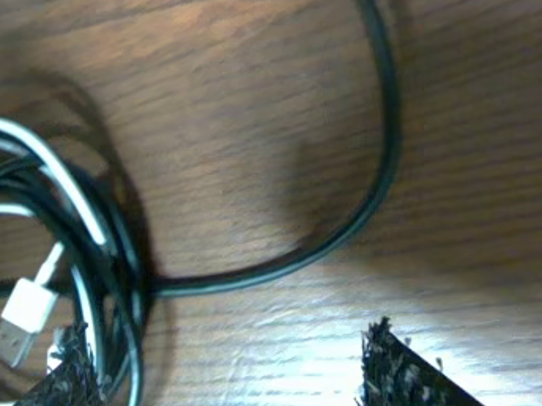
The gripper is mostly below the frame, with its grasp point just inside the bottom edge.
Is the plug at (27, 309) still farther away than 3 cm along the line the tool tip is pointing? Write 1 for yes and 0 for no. 1
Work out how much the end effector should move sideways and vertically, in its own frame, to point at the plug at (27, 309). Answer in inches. left: 2.5 in, down: 1.2 in
